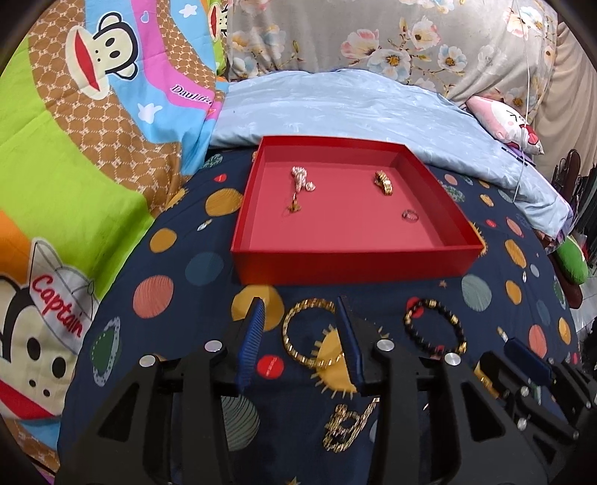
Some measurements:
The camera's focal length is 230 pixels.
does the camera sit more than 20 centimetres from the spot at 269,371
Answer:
No
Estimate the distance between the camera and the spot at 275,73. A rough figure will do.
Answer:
It's about 82 centimetres away.
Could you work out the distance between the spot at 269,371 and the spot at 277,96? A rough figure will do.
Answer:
Straight line: 69 centimetres.
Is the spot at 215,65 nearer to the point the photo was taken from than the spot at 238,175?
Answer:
No
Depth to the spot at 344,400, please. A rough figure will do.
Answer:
Its depth is about 14 centimetres.
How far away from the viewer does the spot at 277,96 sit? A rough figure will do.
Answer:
It's about 58 centimetres away.
